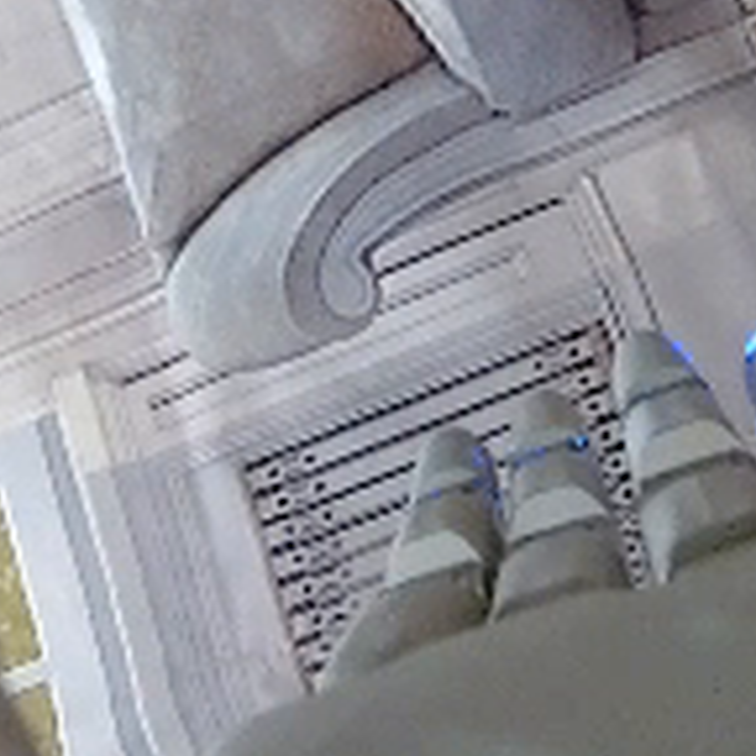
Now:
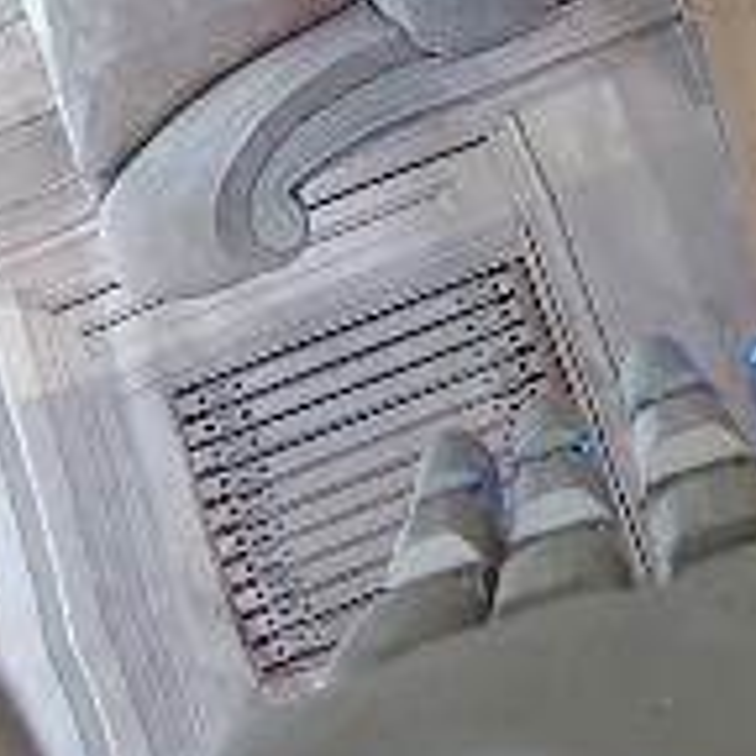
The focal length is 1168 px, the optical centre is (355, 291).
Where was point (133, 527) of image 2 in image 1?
[205, 605]
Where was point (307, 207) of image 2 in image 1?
[377, 273]
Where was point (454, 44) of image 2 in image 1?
[526, 103]
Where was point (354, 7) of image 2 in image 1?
[423, 68]
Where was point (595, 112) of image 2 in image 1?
[675, 171]
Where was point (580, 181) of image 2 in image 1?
[661, 241]
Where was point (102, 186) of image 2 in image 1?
[169, 254]
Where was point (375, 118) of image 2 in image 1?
[446, 180]
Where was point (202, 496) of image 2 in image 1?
[275, 573]
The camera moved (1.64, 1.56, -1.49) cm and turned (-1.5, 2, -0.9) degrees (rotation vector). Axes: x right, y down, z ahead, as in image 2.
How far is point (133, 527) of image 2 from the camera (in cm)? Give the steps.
In image 1: (205, 605)
Lens distortion: small, but non-square pixels can throw off triangulation
Depth by eye ≈ 56.1 cm
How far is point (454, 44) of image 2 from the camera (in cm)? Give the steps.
In image 1: (526, 103)
Lens distortion: small, but non-square pixels can throw off triangulation
Depth by eye ≈ 57.1 cm
